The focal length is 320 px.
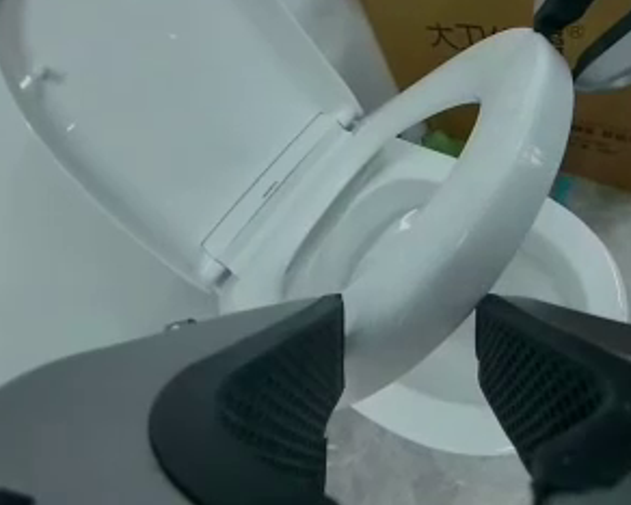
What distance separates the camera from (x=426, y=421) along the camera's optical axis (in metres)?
0.335

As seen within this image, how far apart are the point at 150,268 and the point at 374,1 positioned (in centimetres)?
87.3

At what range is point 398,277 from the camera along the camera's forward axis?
0.109 metres

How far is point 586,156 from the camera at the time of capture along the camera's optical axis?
0.611 metres

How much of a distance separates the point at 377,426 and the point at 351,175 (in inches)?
22.83

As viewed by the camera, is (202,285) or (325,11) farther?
(325,11)

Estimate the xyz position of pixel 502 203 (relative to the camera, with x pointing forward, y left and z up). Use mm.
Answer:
(96, -61, 13)

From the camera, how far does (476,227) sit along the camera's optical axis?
0.098 m

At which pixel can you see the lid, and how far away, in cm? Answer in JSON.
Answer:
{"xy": [152, 70], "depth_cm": 40.2}

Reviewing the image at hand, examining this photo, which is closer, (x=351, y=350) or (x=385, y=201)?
(x=351, y=350)

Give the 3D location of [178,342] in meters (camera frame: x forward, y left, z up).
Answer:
(0.072, 0.029, -0.019)

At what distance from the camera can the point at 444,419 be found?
32.7 centimetres

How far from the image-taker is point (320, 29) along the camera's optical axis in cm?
70.7

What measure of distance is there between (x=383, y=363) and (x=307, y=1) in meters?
0.828

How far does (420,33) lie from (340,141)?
421mm

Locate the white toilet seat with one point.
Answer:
[478,156]

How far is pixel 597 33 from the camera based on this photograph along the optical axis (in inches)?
13.07

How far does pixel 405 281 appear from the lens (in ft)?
0.353

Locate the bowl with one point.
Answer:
[586, 264]

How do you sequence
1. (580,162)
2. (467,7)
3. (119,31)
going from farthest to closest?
(580,162)
(467,7)
(119,31)
